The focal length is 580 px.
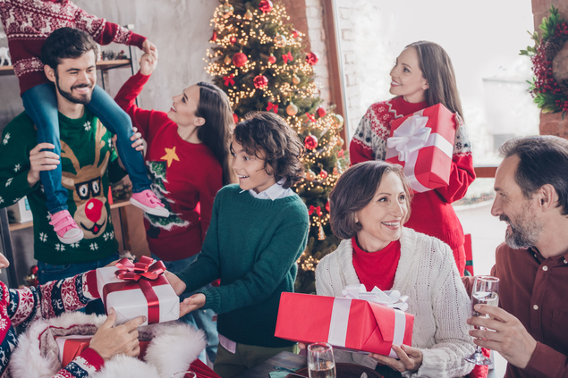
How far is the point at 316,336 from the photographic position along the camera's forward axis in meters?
1.47

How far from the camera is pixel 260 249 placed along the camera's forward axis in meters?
2.15

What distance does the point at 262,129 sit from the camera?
7.04ft

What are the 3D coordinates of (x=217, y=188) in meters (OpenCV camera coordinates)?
(-0.31, 0.00, 2.63)

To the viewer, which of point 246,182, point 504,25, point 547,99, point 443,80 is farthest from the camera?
point 504,25

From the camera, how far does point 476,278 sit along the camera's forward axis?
1452mm

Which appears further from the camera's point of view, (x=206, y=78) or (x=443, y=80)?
(x=206, y=78)

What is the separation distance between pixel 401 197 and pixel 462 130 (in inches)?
35.7

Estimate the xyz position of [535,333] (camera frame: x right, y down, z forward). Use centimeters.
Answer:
(69, 40, 164)

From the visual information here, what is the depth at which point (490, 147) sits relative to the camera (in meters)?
4.32

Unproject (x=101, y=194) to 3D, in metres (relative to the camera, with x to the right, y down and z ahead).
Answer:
(-0.82, 0.02, 2.52)

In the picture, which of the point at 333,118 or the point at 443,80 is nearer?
the point at 443,80

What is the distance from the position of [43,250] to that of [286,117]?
1.96 metres

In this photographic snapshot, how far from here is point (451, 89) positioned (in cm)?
271

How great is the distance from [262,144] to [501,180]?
0.84 m

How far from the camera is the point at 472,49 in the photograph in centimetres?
434

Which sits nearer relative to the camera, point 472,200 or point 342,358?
point 342,358

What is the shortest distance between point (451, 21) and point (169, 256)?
118 inches

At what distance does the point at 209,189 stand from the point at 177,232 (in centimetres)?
25

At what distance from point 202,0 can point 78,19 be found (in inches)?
90.4

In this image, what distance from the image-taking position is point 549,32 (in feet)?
11.1

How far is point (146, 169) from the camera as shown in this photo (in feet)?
8.69

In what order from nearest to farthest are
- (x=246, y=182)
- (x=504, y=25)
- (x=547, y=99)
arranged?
(x=246, y=182), (x=547, y=99), (x=504, y=25)
